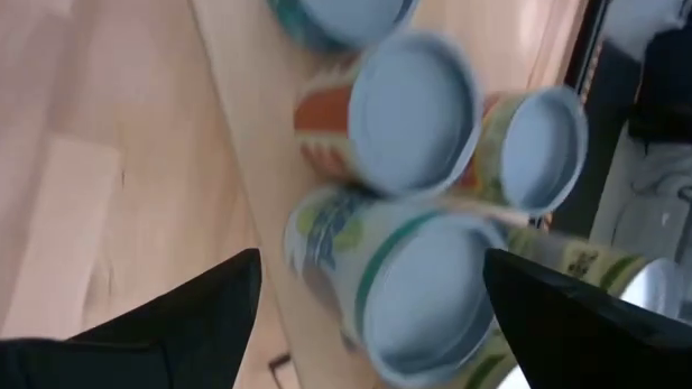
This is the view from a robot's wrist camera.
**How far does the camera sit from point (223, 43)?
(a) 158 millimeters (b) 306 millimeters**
a

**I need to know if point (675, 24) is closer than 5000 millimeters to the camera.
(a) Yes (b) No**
a

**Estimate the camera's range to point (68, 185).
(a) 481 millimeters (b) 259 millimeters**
b

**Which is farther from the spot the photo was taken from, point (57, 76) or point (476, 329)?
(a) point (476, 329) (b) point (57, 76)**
b

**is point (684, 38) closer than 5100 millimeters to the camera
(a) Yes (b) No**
a

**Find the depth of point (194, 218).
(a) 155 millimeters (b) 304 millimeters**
b

